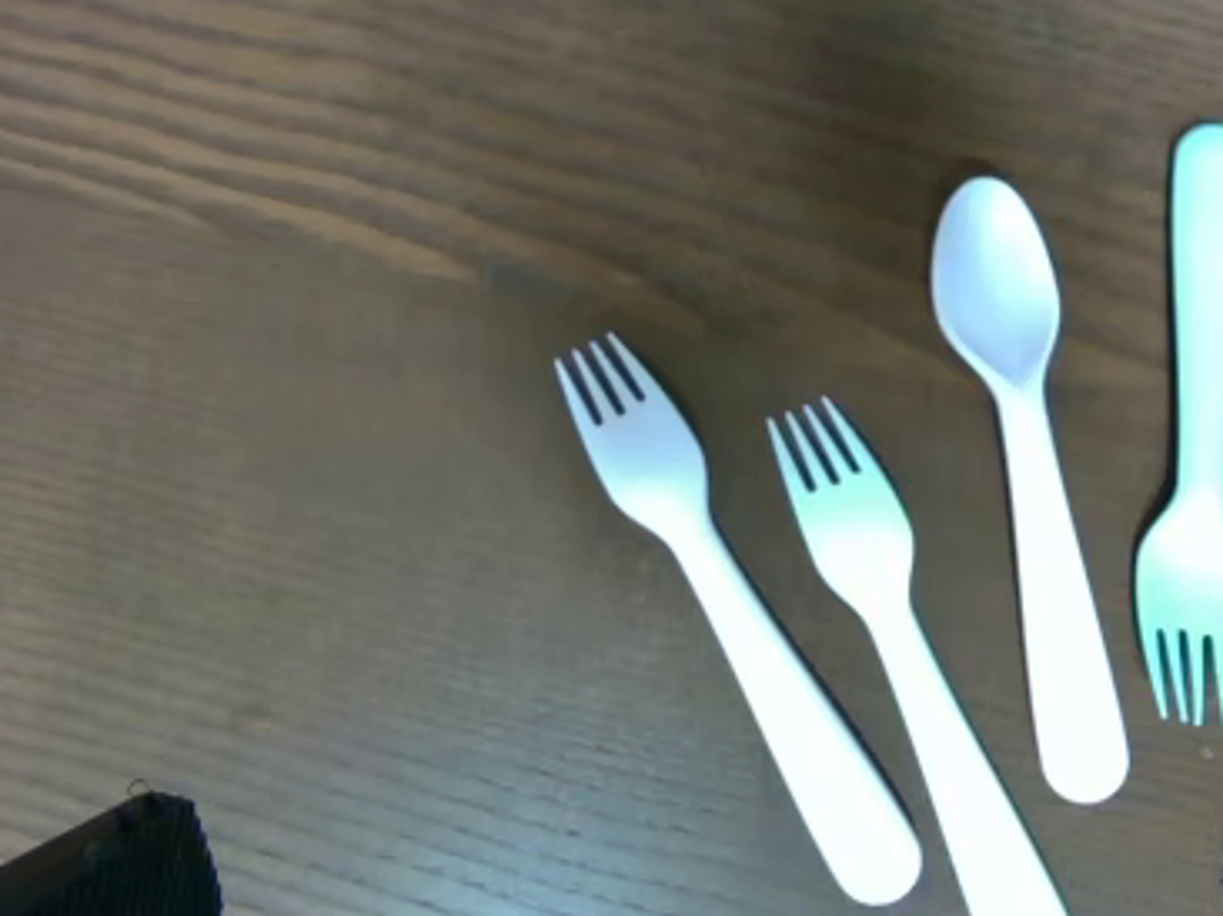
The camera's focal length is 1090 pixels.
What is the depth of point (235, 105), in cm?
29.6
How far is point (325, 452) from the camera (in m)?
0.28
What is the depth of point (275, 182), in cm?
29.3
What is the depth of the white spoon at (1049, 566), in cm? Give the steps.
True size: about 16.1 cm
Opposite edges: (973, 183), (1096, 799)
Size in the image = sqrt((1096 - 973)^2 + (799 - 183)^2) = 628 px
Distance from the camera = focal length * true size / size in the image = 1090 * 16.1 / 628 = 27.9 cm
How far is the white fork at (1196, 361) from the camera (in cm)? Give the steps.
True size: about 16.0 cm
Opposite edges: (1180, 719), (1208, 125)
Size in the image = sqrt((1208 - 1180)^2 + (719 - 125)^2) = 595 px
Distance from the camera = focal length * true size / size in the image = 1090 * 16.0 / 595 = 29.3 cm
